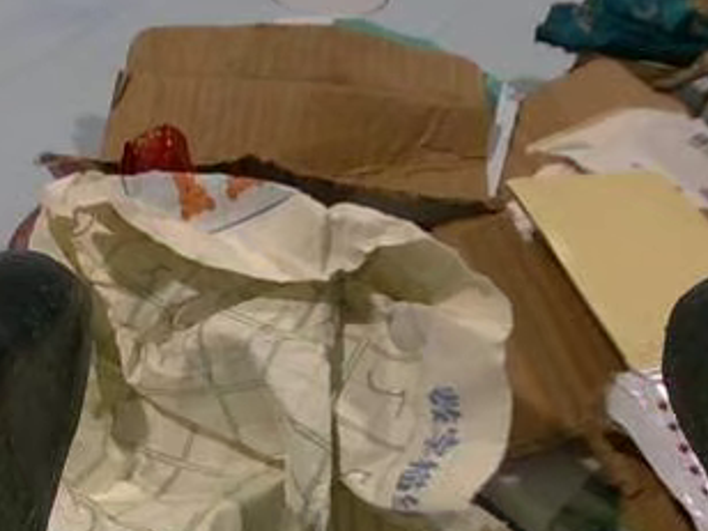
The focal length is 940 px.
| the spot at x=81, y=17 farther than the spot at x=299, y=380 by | 196 millimetres. |
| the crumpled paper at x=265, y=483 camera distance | 146 millimetres. |
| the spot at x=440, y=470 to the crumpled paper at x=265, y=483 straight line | 27 millimetres. |
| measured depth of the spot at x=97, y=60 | 321 millimetres. |
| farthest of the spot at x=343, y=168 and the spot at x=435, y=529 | The spot at x=343, y=168. |
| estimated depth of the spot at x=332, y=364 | 151 millimetres. |
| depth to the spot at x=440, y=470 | 141 millimetres. |
